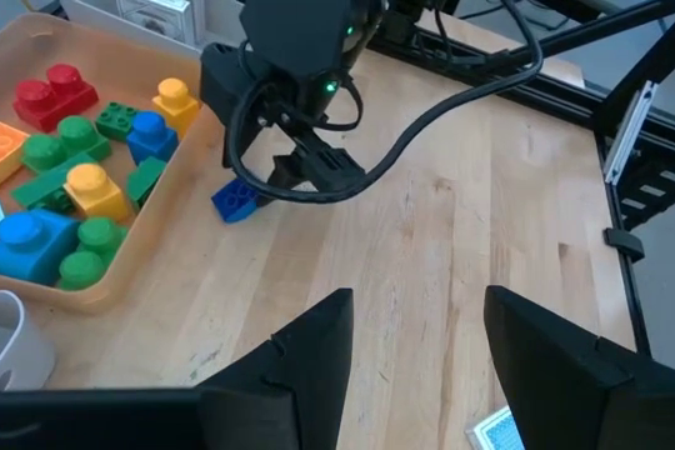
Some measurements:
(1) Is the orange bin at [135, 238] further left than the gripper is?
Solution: yes
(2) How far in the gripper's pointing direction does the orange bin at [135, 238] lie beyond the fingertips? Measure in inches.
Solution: 7.7in
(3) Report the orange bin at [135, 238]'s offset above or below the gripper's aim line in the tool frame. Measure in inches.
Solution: down: 2.3in
